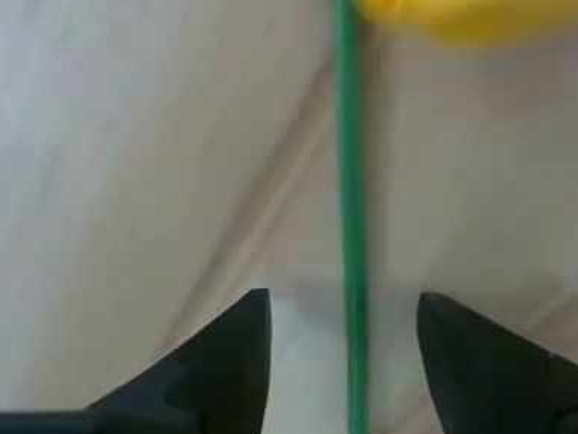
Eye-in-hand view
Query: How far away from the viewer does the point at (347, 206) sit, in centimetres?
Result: approx. 10.1 centimetres
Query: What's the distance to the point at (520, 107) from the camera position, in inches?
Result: approx. 3.5 inches
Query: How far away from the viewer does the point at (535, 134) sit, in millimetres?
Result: approx. 91 millimetres
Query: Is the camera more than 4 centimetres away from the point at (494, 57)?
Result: yes
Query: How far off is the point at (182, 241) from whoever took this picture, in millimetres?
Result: approx. 111 millimetres
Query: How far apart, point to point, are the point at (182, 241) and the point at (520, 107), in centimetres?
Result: approx. 7.6 centimetres
